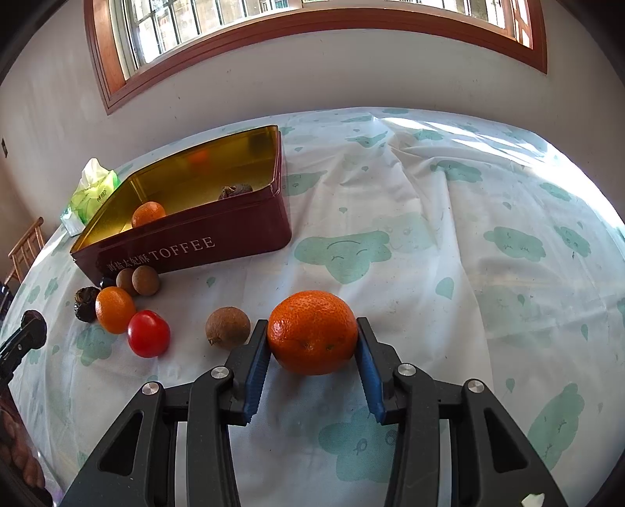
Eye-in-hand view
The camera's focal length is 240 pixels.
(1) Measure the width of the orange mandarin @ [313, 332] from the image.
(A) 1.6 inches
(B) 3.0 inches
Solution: A
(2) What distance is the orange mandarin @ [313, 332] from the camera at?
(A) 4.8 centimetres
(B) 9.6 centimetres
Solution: B
